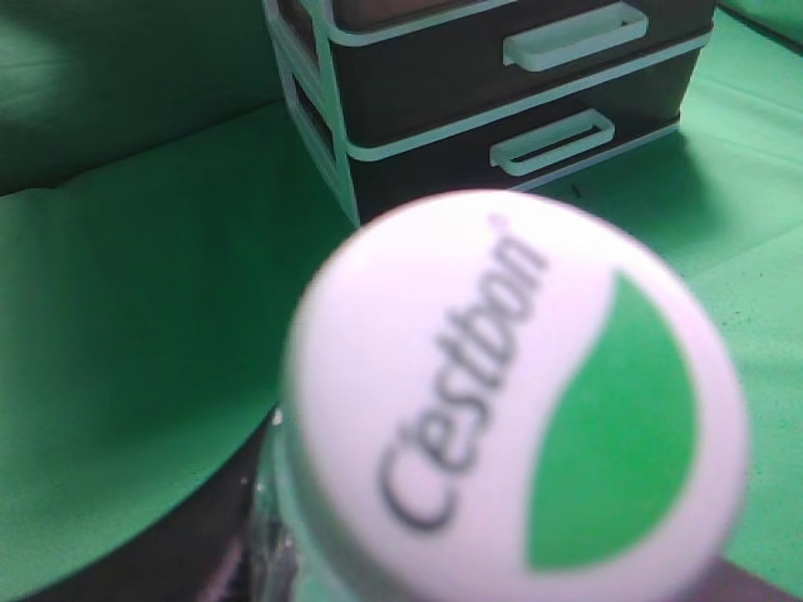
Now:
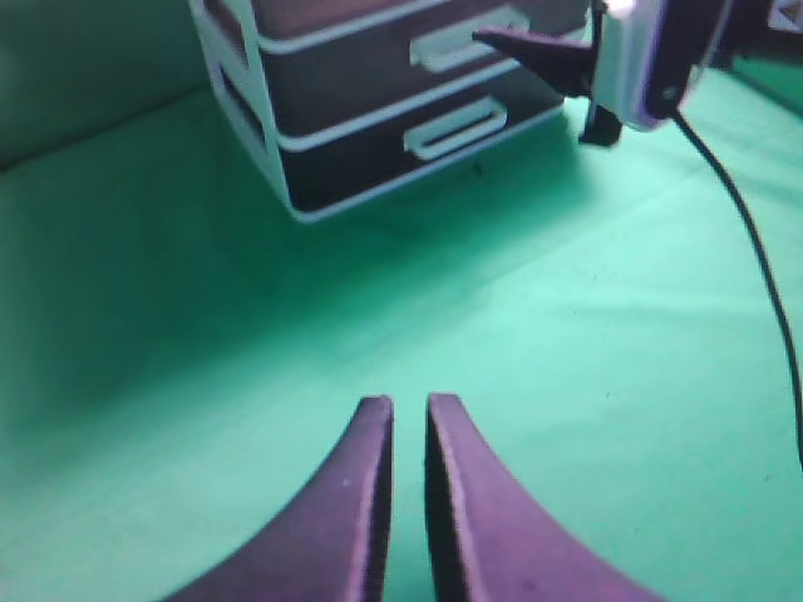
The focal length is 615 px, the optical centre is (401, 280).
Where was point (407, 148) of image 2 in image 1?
[494, 164]
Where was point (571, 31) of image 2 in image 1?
[696, 34]
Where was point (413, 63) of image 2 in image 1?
[507, 62]
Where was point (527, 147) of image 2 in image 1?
[636, 167]
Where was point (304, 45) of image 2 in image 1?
[381, 37]
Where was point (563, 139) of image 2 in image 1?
[681, 160]
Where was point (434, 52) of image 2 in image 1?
[533, 50]
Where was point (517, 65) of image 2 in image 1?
[629, 72]
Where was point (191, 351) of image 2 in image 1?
[238, 386]
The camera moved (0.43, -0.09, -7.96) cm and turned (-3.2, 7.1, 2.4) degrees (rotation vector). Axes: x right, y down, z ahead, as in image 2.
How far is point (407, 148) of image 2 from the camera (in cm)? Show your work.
Match in image 1: (494, 164)
Lens distortion: small
Without the rotation = (494, 164) rotated by (3.2, -7.1, -2.4) degrees = (412, 127)
Shift in y = 127 - 148 = -21 px
Pixels from centre = 127 - 280 = -153 px
Depth = (focal length · move down - pixels from centre · move ahead) / shift = (615 · (-0.09) - (-153) · (-7.96)) / (-21) = (-55.35 - 1217.88) / (-21) = -1273.23 / (-21) = 60.6 cm
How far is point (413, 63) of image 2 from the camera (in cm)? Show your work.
Match in image 1: (507, 62)
Lens distortion: small
Without the rotation = (507, 62) rotated by (3.2, -7.1, -2.4) degrees = (421, 23)
Shift in y = 23 - 63 = -40 px
Pixels from centre = 23 - 280 = -257 px
Depth = (focal length · move down - pixels from centre · move ahead) / shift = (615 · (-0.09) - (-257) · (-7.96)) / (-40) = (-55.35 - 2045.72) / (-40) = -2101.07 / (-40) = 52.5 cm
